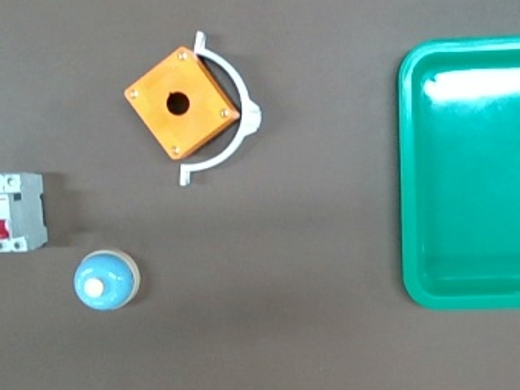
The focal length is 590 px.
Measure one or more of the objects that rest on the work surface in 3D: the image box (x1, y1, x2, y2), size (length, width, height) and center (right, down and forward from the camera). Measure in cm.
blue round push button: [73, 249, 141, 310], [5.6, 5.5, 3.7], [-15.5, 8.6, 63.3] cm

